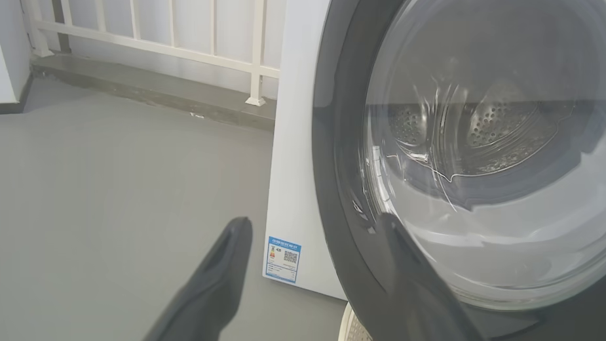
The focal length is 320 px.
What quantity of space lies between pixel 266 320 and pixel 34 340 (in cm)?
37.0

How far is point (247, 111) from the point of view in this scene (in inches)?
47.89

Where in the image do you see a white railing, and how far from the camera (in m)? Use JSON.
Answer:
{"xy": [172, 10], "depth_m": 1.159}

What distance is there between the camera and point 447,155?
483mm

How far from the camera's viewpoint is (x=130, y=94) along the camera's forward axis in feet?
4.278

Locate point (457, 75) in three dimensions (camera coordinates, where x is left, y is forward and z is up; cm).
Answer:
(-21.4, 43.1, 13.2)

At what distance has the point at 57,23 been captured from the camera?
49.45 inches

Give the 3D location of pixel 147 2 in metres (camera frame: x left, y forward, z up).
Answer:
(0.556, 1.167, 0.602)

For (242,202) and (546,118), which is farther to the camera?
(242,202)

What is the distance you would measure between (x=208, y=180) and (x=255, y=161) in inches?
6.83

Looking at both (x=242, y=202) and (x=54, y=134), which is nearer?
(x=242, y=202)

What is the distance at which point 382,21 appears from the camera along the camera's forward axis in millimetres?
370

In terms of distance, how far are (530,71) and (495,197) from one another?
190 mm

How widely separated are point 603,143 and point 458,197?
20.1 cm

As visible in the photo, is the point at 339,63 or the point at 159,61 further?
the point at 159,61

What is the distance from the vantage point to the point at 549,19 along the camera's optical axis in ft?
1.165

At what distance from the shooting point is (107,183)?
88.3 cm

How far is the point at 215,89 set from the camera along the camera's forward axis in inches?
52.85
